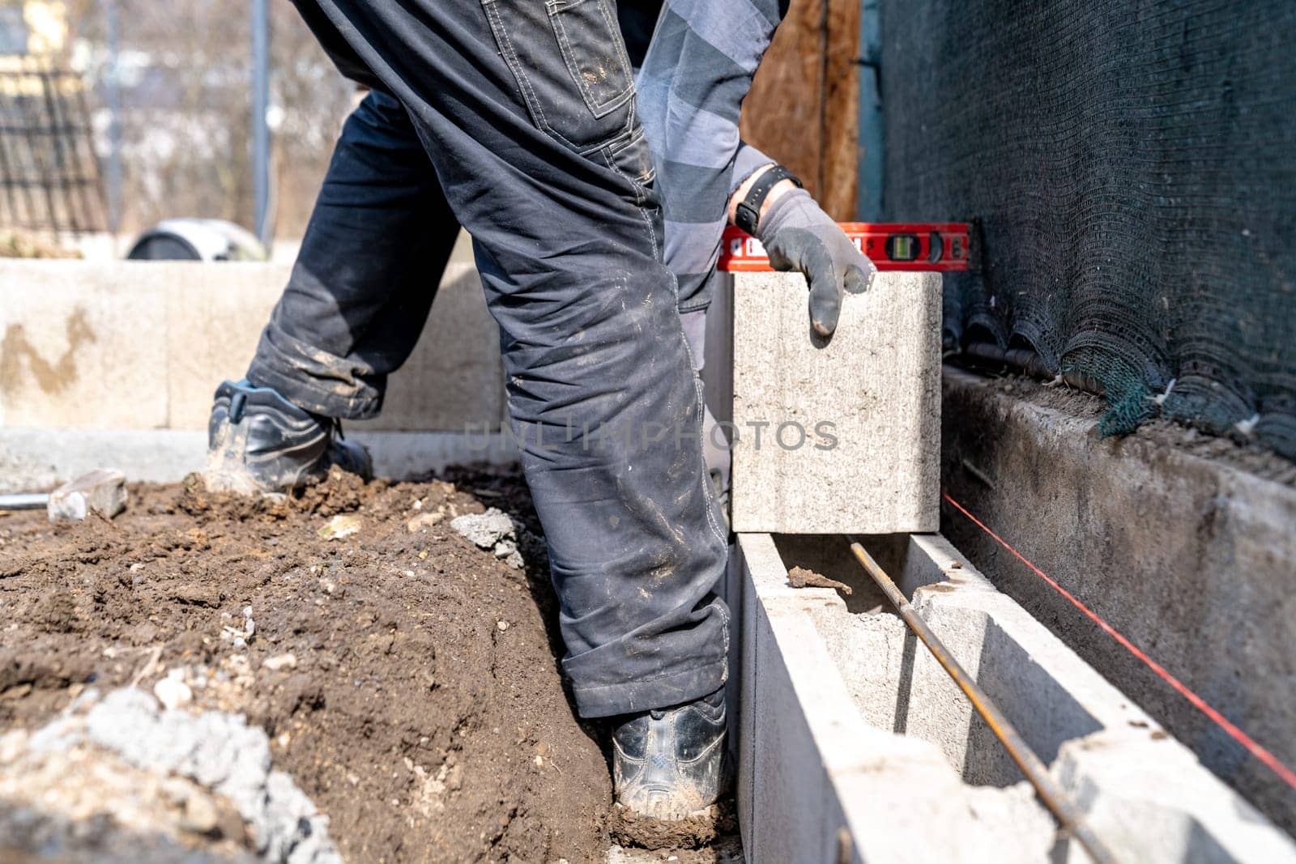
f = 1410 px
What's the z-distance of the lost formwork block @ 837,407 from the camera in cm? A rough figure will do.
141 cm

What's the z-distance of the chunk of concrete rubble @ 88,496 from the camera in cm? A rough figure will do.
158 cm

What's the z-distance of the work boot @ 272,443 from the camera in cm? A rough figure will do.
157 cm

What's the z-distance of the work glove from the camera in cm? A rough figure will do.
140 cm

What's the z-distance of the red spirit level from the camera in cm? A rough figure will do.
157 cm

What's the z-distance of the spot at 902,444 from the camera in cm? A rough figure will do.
142 cm

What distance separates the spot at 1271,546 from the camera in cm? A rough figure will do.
97 cm

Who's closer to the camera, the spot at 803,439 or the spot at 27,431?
the spot at 803,439

